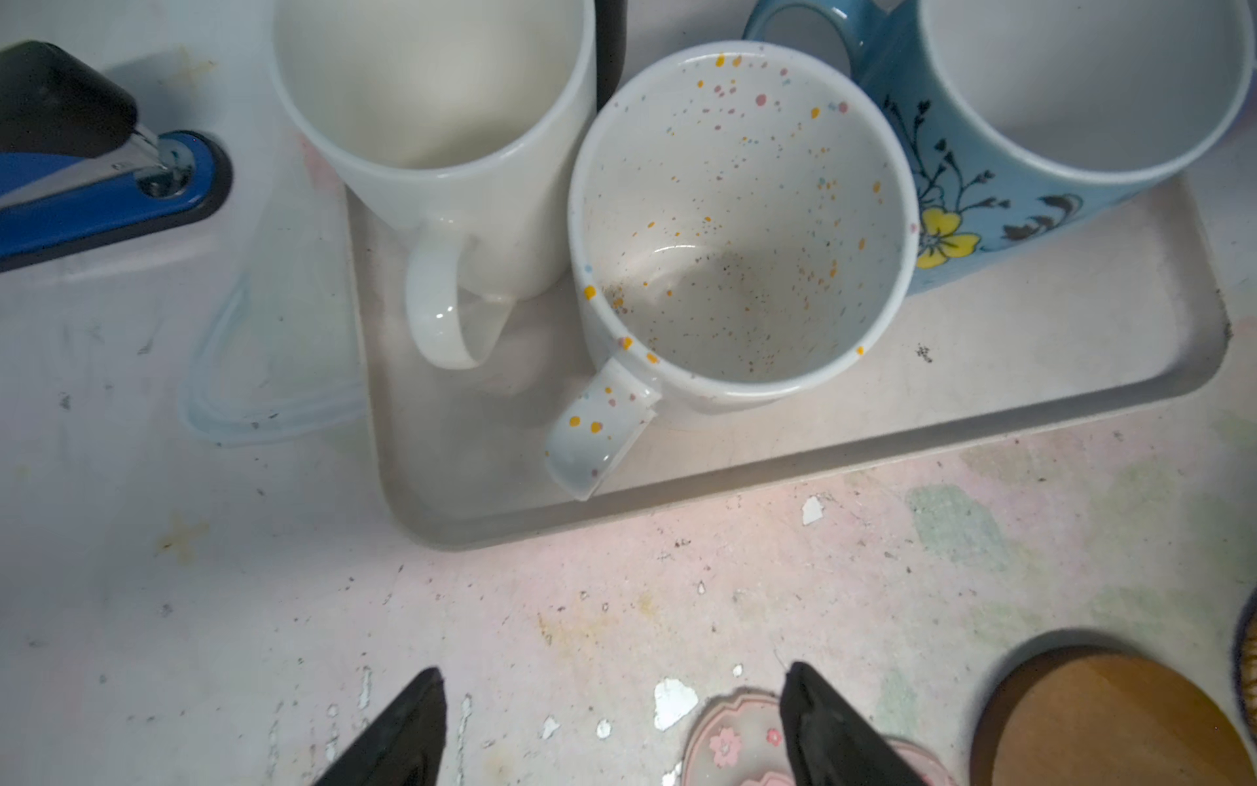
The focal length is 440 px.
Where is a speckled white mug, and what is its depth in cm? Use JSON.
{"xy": [744, 194], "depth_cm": 16.2}
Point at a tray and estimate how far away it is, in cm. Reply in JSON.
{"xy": [1080, 331], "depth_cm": 21.0}
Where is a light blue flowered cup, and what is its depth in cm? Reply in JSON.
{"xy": [1028, 67], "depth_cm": 14.0}
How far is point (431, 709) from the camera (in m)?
0.08
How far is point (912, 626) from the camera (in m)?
0.20
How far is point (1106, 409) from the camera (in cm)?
20.7
